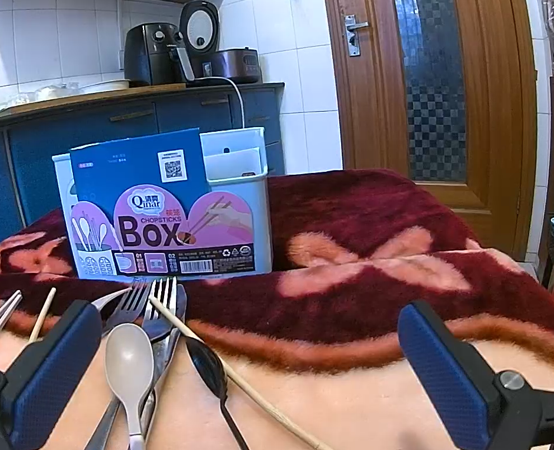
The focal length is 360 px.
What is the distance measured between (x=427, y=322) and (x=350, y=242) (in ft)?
0.812

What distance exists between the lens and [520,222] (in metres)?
1.284

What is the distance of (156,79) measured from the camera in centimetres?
118.6

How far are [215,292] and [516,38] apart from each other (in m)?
1.468

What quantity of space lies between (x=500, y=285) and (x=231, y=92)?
1.233 meters

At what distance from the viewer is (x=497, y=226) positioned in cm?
133.8

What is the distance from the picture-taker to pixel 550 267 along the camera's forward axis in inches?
19.12

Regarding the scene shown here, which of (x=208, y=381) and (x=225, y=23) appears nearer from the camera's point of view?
(x=208, y=381)

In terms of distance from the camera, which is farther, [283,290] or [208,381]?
[283,290]

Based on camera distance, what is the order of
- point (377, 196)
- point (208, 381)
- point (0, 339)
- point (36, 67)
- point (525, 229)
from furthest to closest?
point (525, 229)
point (36, 67)
point (377, 196)
point (0, 339)
point (208, 381)

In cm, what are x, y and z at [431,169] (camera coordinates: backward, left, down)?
(-140.8, -65.2, -22.2)

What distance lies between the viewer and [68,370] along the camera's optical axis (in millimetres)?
81

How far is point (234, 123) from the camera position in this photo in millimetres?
1328

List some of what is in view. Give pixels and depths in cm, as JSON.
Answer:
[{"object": "beige spoon", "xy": [133, 386], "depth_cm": 15.4}, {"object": "wooden chopstick", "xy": [272, 410], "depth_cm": 14.8}, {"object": "pale plastic utensil holder", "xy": [168, 204], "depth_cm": 26.9}, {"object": "black spoon", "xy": [219, 389], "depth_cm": 16.3}]

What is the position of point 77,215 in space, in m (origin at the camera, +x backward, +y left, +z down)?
(-0.280, 0.173, -0.006)

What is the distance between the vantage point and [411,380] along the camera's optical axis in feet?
0.524

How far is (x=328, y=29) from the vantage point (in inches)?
54.77

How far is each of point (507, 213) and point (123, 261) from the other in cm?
150.1
